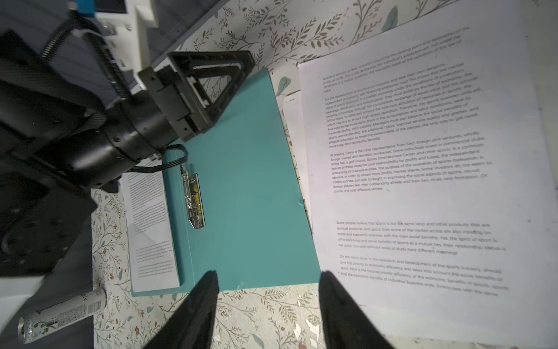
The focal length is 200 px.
If a vertical crop line were drawn between the folder and the files, which side, right or left, should you keep to retain the folder?

left

If the folder and the files were accidentally swapped, on which side of the files would the folder then be, left or right?

right

Dragging both straight at the camera, does the files reach it after the folder?

no

Suppose a depth sensor read the folder as exactly as far away as the files, and the reading for the files was accurate. Was the reading for the folder too low or too high?

too low

